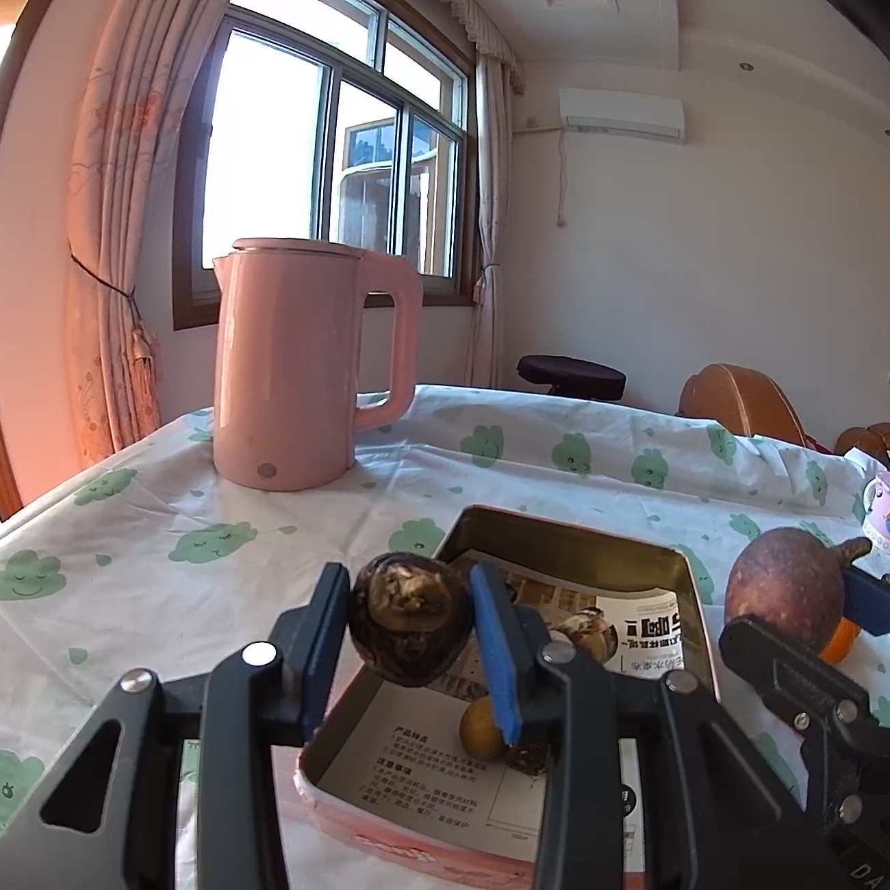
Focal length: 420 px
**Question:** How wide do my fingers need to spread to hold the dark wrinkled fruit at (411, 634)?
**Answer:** About 1.4 in

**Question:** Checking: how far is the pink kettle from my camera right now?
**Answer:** About 13.0 in

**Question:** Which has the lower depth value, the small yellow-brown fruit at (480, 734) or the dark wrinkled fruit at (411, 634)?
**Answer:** The dark wrinkled fruit

